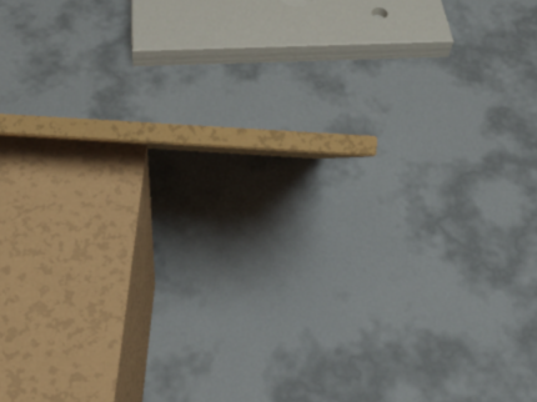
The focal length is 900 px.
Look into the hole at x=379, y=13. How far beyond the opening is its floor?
approx. 0.4 centimeters
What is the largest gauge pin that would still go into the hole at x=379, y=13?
approx. 0.6 centimeters
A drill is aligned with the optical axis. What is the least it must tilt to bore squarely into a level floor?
approx. 33 deg
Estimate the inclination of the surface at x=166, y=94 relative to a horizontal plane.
approx. 0 deg
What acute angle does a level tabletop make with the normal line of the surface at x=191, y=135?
approx. 54 deg
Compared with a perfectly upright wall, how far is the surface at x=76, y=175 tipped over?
approx. 90 deg
